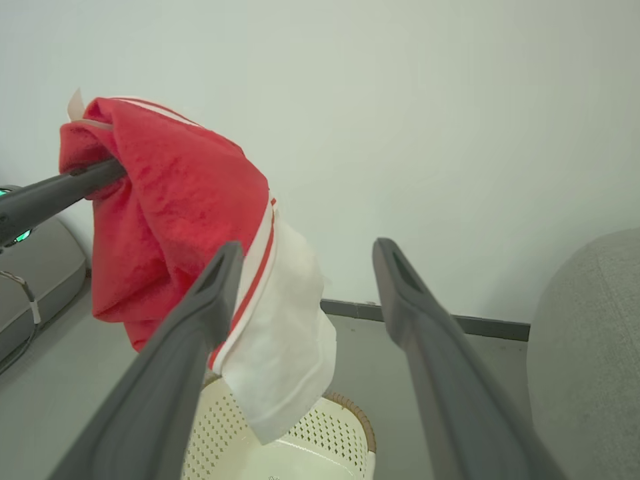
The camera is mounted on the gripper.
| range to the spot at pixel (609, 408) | 25.1 centimetres |
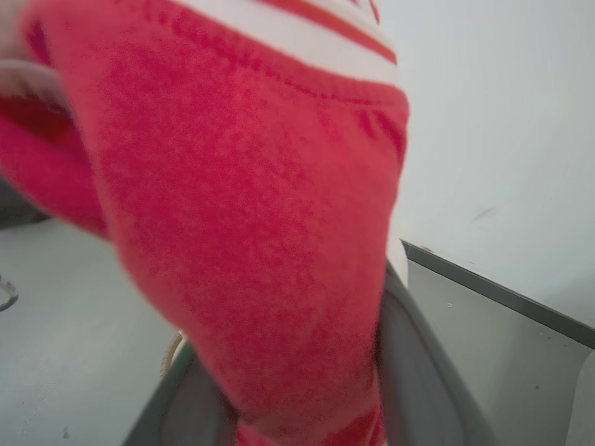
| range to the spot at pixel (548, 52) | 31.8 centimetres |
